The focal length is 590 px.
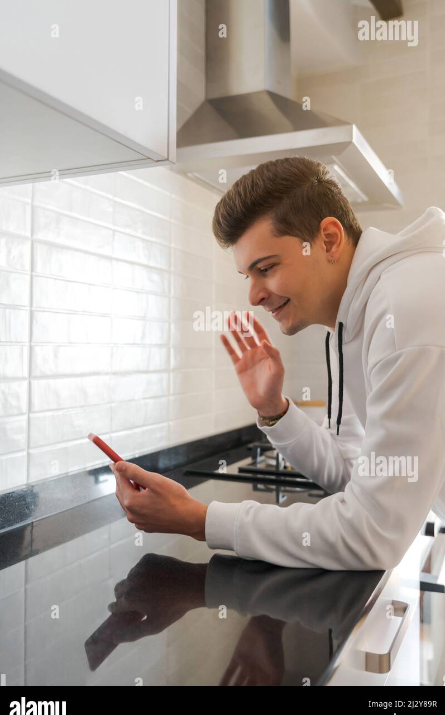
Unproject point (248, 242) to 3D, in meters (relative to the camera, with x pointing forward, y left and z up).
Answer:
(1.05, -0.05, 0.20)

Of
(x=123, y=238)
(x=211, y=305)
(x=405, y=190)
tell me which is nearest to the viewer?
(x=123, y=238)

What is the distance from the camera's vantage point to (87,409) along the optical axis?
133 cm

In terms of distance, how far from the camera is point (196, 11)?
6.19 feet

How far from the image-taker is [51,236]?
120 cm

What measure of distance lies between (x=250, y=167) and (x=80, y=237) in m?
0.46

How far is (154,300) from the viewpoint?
5.22 ft

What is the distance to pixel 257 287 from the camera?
3.59 feet

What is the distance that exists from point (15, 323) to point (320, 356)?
1.66 meters

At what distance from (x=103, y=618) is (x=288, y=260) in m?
0.63

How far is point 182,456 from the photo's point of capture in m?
1.71

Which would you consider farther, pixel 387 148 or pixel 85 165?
pixel 387 148

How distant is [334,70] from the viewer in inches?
101

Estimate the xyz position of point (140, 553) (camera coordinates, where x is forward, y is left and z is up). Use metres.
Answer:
(1.01, 0.14, -0.33)

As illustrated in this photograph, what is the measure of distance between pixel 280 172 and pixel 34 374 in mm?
603

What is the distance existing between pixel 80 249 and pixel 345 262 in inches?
23.0

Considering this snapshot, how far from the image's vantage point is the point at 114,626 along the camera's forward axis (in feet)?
2.39

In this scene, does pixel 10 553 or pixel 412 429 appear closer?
pixel 412 429

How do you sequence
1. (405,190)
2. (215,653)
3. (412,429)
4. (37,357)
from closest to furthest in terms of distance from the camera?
(215,653), (412,429), (37,357), (405,190)

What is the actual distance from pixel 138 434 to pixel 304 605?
815 millimetres

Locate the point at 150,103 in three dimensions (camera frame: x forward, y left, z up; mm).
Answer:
(881, 108, 380)

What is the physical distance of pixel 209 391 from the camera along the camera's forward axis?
1922mm

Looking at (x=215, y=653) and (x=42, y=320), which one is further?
(x=42, y=320)
